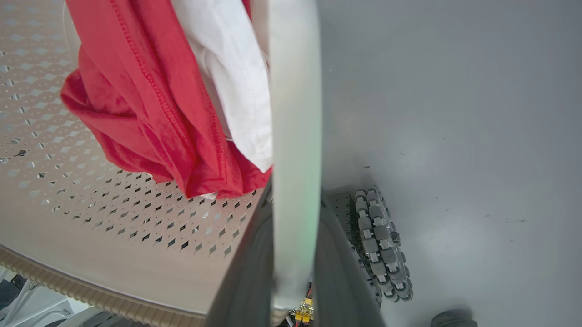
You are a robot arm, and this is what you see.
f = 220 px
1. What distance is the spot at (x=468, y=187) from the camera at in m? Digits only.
0.229
